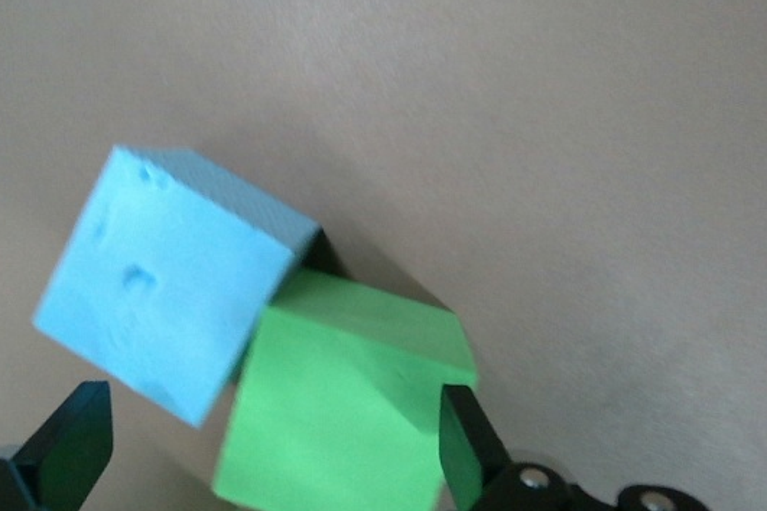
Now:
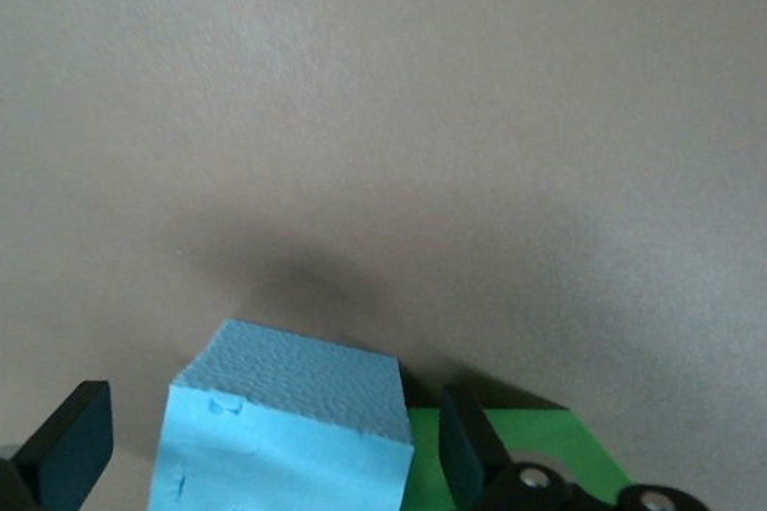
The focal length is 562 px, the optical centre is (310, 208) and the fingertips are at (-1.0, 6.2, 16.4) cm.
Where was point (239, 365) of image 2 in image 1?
[179, 167]
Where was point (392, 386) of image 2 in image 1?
[302, 229]
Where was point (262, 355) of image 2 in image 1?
[203, 172]
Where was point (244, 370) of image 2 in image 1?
[182, 170]
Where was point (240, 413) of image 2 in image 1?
[164, 186]
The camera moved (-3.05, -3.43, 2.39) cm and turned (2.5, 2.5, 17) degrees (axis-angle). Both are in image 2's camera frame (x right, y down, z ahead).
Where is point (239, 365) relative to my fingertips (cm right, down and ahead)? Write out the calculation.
Same point in image 1: (179, 167)
Lens distortion: small
Corrected for the turn = (179, 167) rotated by (-2.5, -2.5, -17) degrees = (151, 235)
Disparity in y = 235 − 365 = -130 px
Pixels from centre = 235 − 208 = 27 px
Depth = (focal length × move down − pixels from centre × move ahead) ÷ disparity = (562 × (-3.43) − 27 × 2.39) ÷ (-130) = (-1927.66 − 64.53) ÷ (-130) = -1992.19 ÷ (-130) = 15.3 cm
Right of the camera = (x − centre x) × depth ÷ focal length = (239 − 310) × 15.3 ÷ 562 = -1.9 cm
Down from the camera = (y − centre y) × depth ÷ focal length = (365 − 208) × 15.3 ÷ 562 = 4.3 cm
From the fingertips = (right, down, depth) − fingertips = (-1.9, 4.3, 15.3) − (-1.0, 6.2, 16.4) = (-0.9, -1.9, -1.1) cm
Between the fingers? no
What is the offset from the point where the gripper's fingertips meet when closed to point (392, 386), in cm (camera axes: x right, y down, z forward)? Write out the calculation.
Same point in image 1: (302, 229)
Lens distortion: small
Corrected for the turn = (302, 229) rotated by (-2.5, -2.5, -17) degrees = (288, 258)
Disparity in y = 258 − 386 = -128 px
Pixels from centre = 258 − 208 = 50 px
Depth = (focal length × move down − pixels from centre × move ahead) ÷ disparity = (562 × (-3.43) − 50 × 2.39) ÷ (-128) = (-1927.66 − 119.5) ÷ (-128) = -2047.16 ÷ (-128) = 16.0 cm
Right of the camera = (x − centre x) × depth ÷ focal length = (392 − 310) × 16.0 ÷ 562 = 2.3 cm
Down from the camera = (y − centre y) × depth ÷ focal length = (386 − 208) × 16.0 ÷ 562 = 5.1 cm
From the fingertips = (right, down, depth) − fingertips = (2.3, 5.1, 16.0) − (-1.0, 6.2, 16.4) = (3.3, -1.1, -0.4) cm
Between the fingers? maybe
